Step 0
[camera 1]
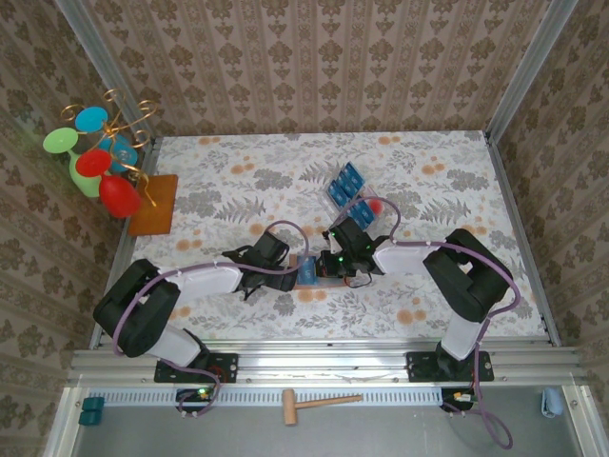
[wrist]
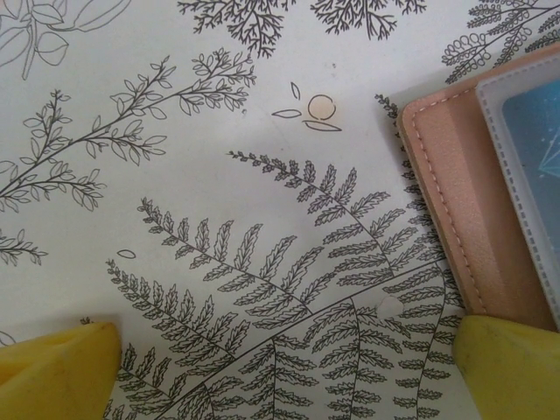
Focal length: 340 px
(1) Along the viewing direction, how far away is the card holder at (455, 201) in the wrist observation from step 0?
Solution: 8.9 cm
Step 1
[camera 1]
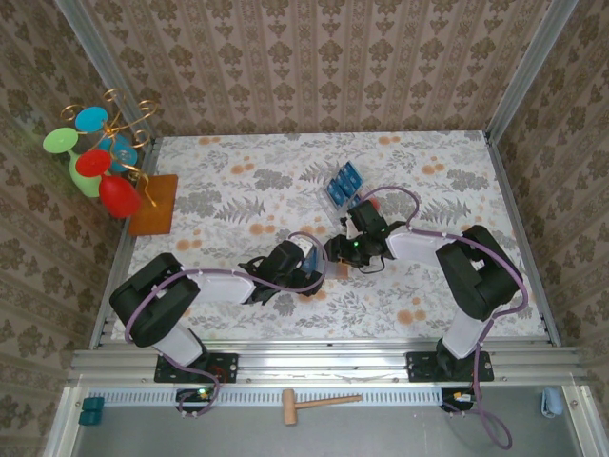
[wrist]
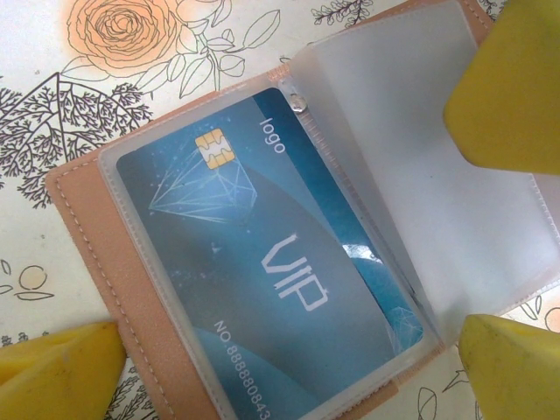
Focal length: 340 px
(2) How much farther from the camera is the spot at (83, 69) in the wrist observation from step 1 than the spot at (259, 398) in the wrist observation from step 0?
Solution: 2.0 cm
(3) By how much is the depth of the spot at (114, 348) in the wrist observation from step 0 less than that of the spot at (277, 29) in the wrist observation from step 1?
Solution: 3.3 cm
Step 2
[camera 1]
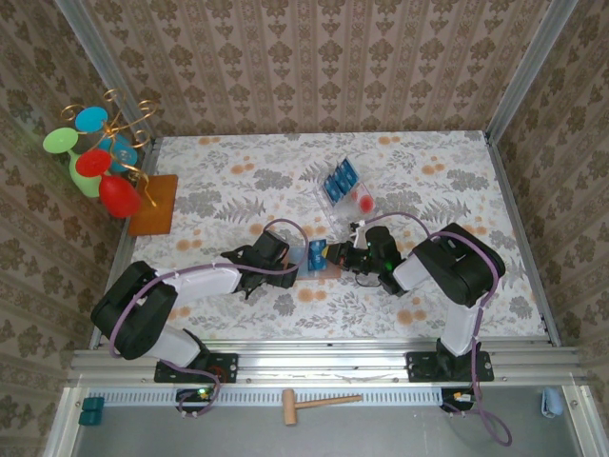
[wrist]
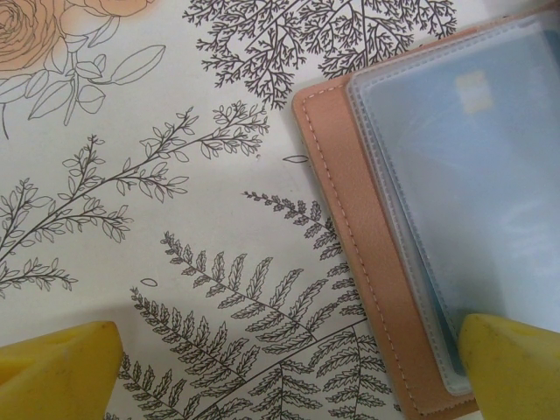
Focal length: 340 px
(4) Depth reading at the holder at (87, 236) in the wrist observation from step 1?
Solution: 9.7 cm
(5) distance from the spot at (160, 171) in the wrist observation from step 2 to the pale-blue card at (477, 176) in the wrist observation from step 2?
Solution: 9.7 cm
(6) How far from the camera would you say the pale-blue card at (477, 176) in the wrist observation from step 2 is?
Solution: 10.2 cm
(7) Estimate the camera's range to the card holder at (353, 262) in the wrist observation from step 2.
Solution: 10.3 cm
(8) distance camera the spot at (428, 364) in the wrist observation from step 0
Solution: 9.3 cm
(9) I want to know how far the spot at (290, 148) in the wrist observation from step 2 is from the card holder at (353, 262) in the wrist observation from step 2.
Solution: 4.0 cm
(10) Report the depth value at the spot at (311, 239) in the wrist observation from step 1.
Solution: 9.6 cm
